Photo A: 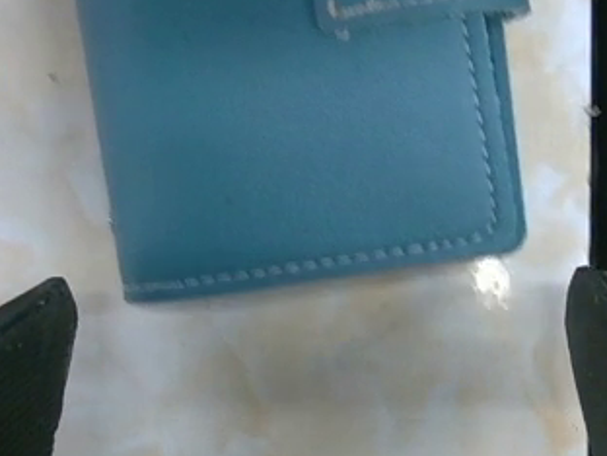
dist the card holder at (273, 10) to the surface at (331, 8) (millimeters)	10
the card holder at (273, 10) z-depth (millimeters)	143
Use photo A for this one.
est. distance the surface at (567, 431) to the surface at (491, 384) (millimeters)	18
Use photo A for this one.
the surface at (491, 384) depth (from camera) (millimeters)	168
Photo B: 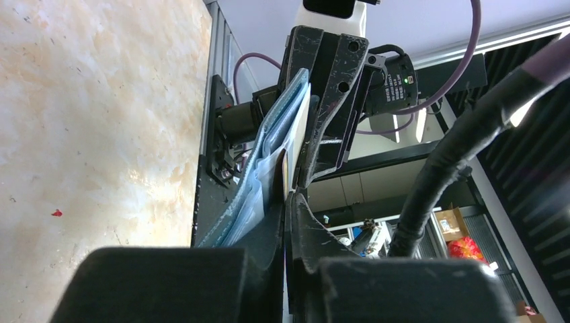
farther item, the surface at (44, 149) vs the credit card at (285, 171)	surface at (44, 149)
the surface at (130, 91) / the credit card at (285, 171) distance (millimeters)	228
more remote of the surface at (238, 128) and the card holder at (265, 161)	surface at (238, 128)
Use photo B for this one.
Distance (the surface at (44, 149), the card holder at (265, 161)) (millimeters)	164
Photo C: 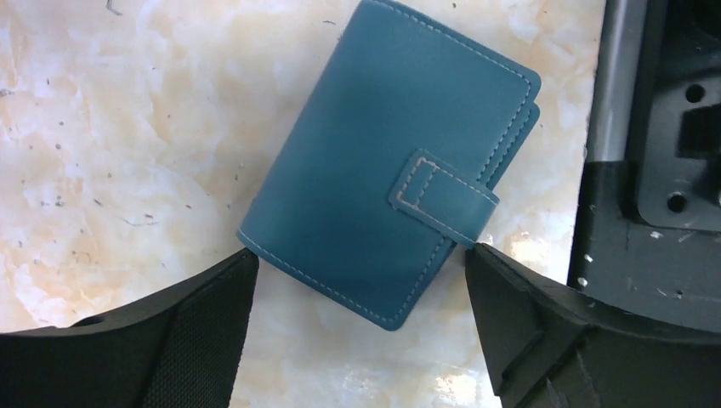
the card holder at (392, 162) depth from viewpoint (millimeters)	124
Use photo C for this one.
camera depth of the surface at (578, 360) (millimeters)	72
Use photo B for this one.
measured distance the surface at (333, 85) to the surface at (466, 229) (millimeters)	4373
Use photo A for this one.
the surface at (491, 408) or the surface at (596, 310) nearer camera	surface at (596, 310)
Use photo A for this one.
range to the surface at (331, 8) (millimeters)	141
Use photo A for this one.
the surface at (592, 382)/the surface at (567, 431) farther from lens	surface at (567, 431)
